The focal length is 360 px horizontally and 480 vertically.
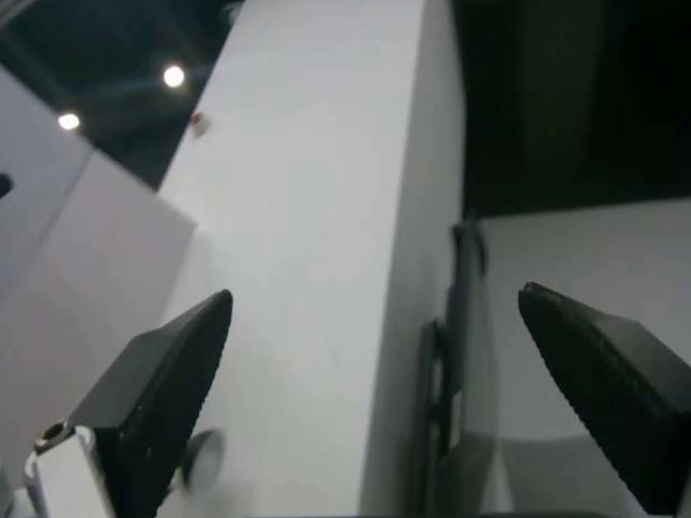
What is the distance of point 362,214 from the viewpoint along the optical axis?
3.255 ft

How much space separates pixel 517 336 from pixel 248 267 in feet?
6.348

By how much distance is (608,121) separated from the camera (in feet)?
6.805

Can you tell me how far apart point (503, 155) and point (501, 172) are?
11.1cm

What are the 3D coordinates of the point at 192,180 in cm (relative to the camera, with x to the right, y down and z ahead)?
(-60.7, -23.2, 140.5)

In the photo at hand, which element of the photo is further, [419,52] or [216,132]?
[216,132]

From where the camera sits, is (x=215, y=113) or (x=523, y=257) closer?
(x=215, y=113)

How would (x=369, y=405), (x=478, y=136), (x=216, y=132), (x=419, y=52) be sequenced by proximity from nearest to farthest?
(x=369, y=405)
(x=419, y=52)
(x=216, y=132)
(x=478, y=136)

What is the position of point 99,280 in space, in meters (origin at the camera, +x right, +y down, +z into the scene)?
(-0.709, 0.046, 1.014)

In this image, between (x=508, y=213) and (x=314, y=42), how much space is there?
1881mm

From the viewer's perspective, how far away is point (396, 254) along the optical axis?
0.940 meters

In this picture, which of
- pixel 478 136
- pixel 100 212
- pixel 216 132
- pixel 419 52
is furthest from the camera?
pixel 478 136

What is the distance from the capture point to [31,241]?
2.982 feet

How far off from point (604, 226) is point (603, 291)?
37.0cm

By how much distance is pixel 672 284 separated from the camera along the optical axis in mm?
2118

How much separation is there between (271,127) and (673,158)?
236.8 cm

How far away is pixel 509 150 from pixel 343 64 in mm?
1531

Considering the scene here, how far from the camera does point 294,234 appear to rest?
1.068 meters

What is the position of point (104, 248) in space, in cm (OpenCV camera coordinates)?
(-70.0, -2.2, 102.6)

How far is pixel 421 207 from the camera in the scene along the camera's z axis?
1.159 meters

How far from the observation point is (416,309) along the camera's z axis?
42.39 inches

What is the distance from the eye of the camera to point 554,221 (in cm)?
254.3

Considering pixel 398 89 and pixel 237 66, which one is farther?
pixel 237 66
